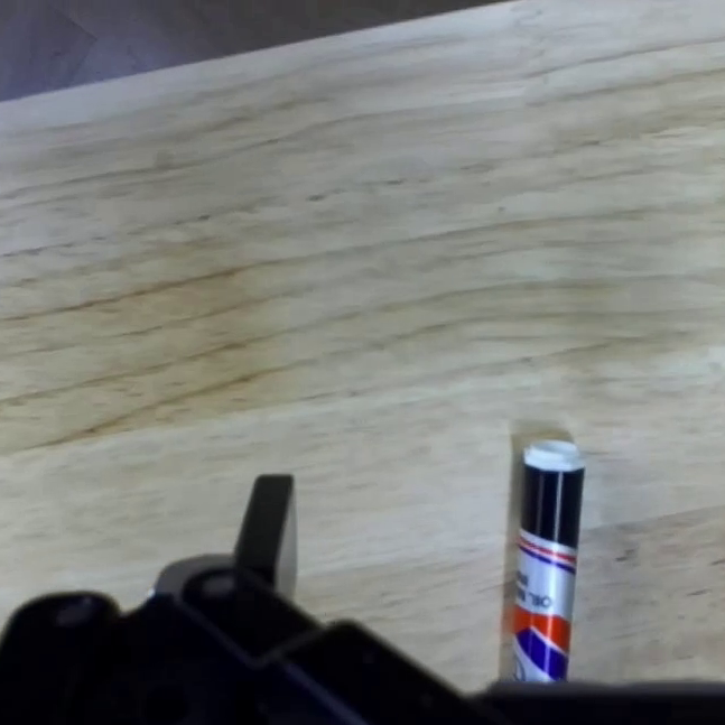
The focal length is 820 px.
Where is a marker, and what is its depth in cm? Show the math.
Pixel: (554, 463)
Edges: (517, 559), (576, 563)
Span in pixels = √((576 - 517)² + (563 - 559)²) = 59 px
Real span ≈ 1.5 cm
Distance from the camera = focal length × real span / span in pixels = 820 × 1.5 / 59 = 20.8 cm
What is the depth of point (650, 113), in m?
0.20
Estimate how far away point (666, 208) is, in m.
0.21
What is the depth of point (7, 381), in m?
0.22
